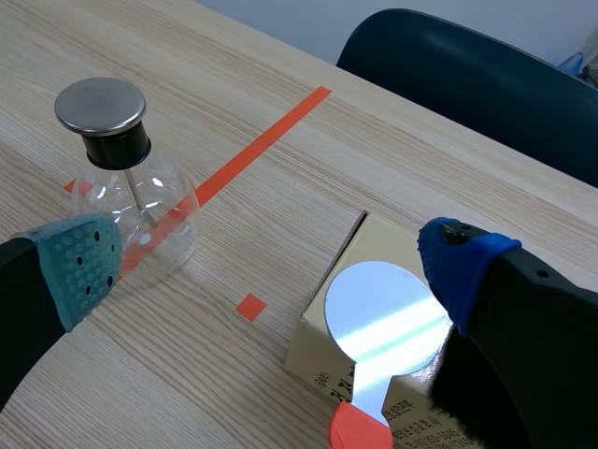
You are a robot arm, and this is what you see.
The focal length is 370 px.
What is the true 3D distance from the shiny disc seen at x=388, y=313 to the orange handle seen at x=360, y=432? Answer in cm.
~6.6 cm

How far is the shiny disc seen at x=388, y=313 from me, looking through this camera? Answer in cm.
~20.9 cm

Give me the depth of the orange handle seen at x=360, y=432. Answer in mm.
~165 mm

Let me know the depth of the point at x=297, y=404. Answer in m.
~0.270 m

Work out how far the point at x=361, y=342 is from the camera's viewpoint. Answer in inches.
~7.8 in

